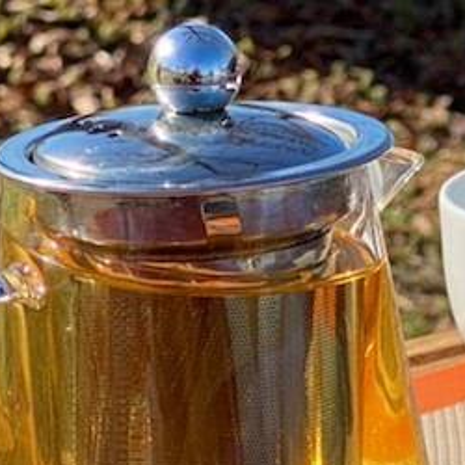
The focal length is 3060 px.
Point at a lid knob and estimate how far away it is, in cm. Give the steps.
Position in the image: (194, 69)
Opposite edges: (168, 32), (222, 108)
Apparent size = √((222 − 168)² + (108 − 32)²) = 93 px
Real size ≈ 1.9 cm
Distance from the camera = focal length × real size ÷ apparent size = 3060 × 1.9 ÷ 93 = 62.5 cm
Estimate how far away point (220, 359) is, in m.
0.64
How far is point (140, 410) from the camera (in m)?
0.64
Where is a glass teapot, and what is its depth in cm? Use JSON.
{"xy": [186, 393], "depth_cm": 63.8}
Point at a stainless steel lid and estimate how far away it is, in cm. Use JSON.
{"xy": [201, 151], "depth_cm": 62.1}
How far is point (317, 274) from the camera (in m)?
0.65
